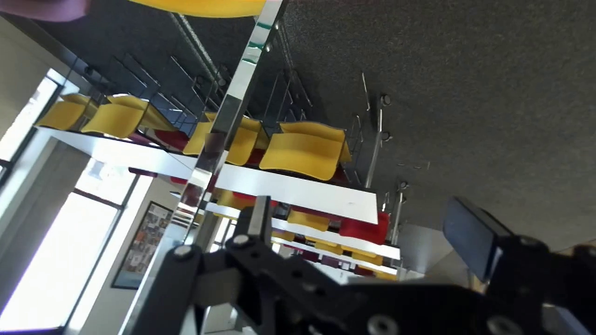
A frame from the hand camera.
Question: What is the Euclidean distance between the spot at [382, 245] and the chrome post located at [236, 95]? A rough figure will do. Don't use digits.
Answer: Three hundred twenty-five centimetres.

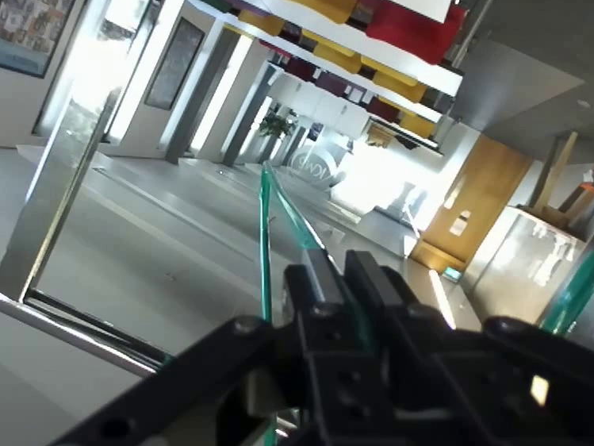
Question: What is the Euclidean distance between the spot at [6, 11] and the spot at [538, 64]? A rough figure will do. Don't use digits.
Answer: Four hundred fifty-four centimetres.

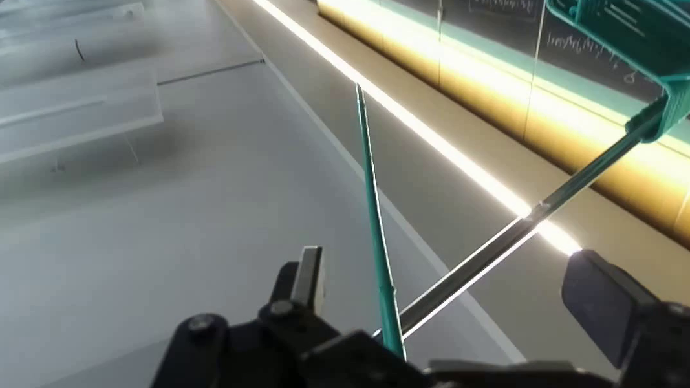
Question: What is the Euclidean distance between the spot at [681, 93] and the rail located at [464, 276]? A rough figure will do. Don't use digits.
Answer: Forty-nine centimetres.

